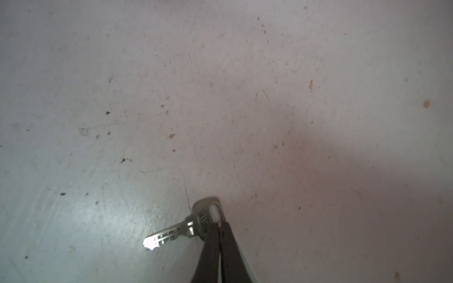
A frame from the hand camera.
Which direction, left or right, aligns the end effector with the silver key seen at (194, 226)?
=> Left.
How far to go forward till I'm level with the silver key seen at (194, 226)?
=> 0.8 cm.
